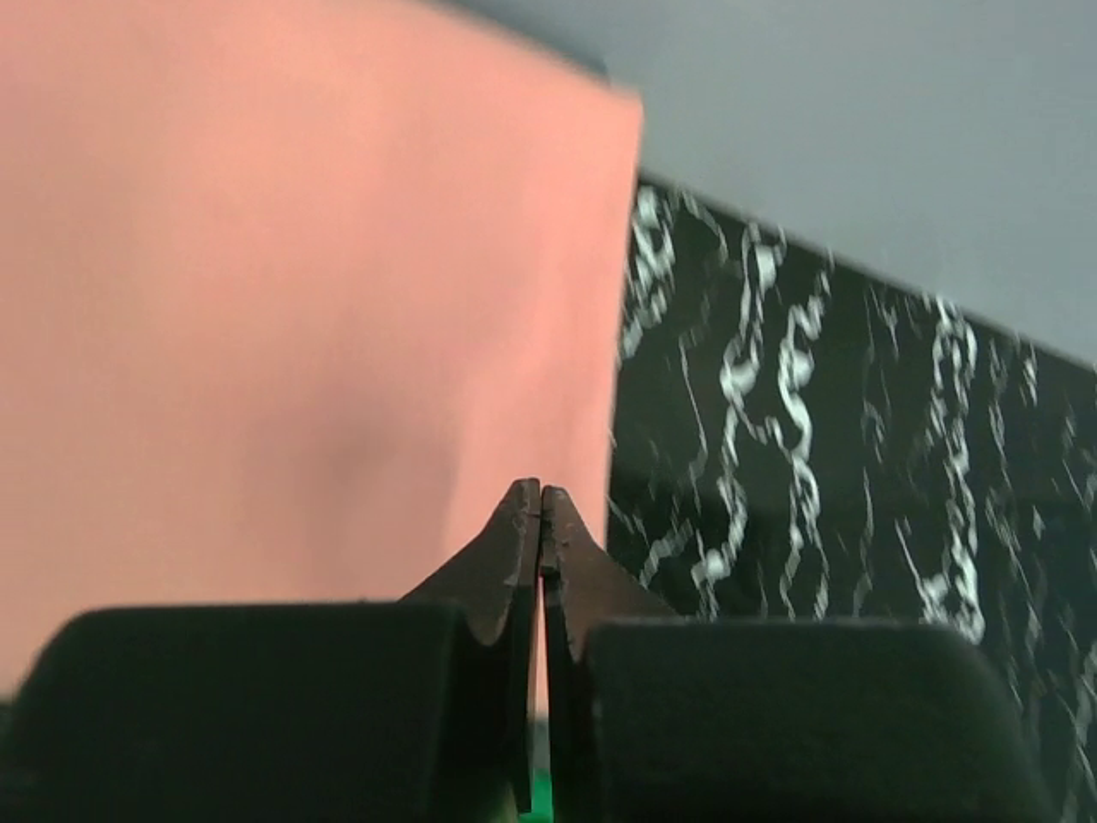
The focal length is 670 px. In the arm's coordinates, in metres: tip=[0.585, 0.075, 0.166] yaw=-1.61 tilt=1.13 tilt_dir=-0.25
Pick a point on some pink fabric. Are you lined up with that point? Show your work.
Pink fabric: pixel (314, 232)
Spot straight below the gripper: (448, 522)
Error right in the picture ≈ -0.050 m
Error up in the picture ≈ 0.089 m
Picture right, in the arm's axes = (cos(yaw), sin(yaw)) = (cos(-1.61), sin(-1.61)) = (-0.039, -0.999)
Picture up, in the arm's axes = (-sin(yaw), cos(yaw)) = (0.999, -0.039)
Move = error right · picture right + error up · picture up = -0.050 · (-0.039, -0.999) + 0.089 · (0.999, -0.039) = (0.091, 0.046) m
Target = tip + move = (0.585, 0.075) + (0.091, 0.046) = (0.676, 0.121) m
Length of the move = √(0.091² + 0.046²) = 0.102 m
Lined up (within 0.02 m)? 0.102 ≥ 0.02, so no
